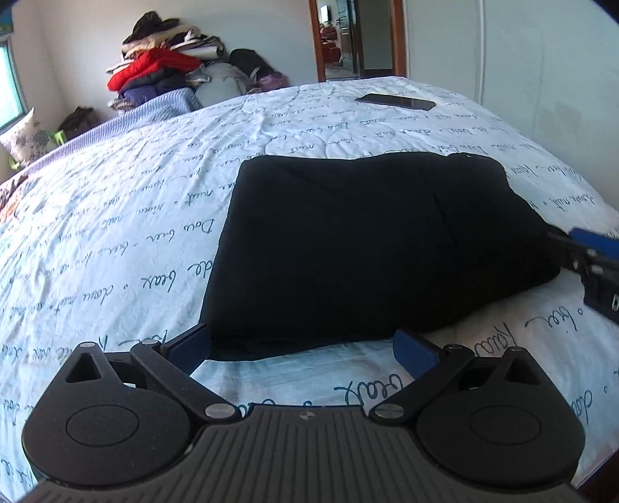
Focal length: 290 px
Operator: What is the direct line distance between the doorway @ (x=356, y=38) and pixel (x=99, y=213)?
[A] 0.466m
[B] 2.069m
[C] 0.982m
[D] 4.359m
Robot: [D]
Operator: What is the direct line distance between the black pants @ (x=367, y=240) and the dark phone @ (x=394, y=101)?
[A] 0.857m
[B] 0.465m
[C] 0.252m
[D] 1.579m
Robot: [B]
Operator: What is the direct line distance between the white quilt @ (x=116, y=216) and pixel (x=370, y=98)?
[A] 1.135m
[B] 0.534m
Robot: [B]
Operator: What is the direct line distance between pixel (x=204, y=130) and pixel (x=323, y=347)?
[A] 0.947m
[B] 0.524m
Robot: [B]
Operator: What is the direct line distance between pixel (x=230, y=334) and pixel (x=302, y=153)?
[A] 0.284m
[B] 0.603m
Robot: [A]
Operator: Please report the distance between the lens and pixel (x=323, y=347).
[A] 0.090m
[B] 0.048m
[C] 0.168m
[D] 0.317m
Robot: [C]
